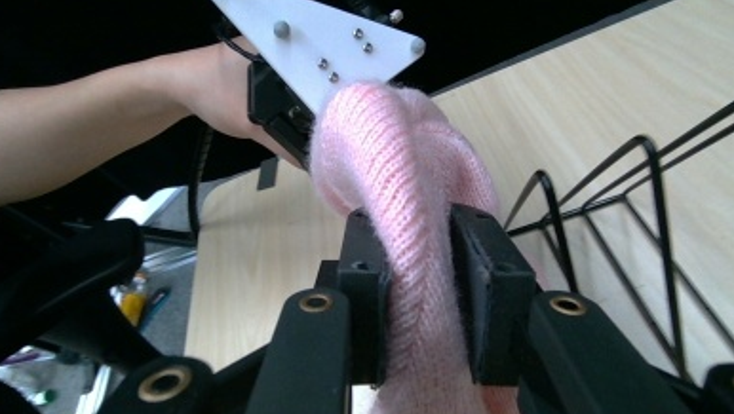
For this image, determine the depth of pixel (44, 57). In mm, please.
855 mm
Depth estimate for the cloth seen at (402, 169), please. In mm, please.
90 mm
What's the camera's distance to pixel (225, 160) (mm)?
1282 mm
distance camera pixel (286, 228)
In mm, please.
409 mm
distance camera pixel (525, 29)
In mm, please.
1116 mm
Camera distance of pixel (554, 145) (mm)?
357 mm
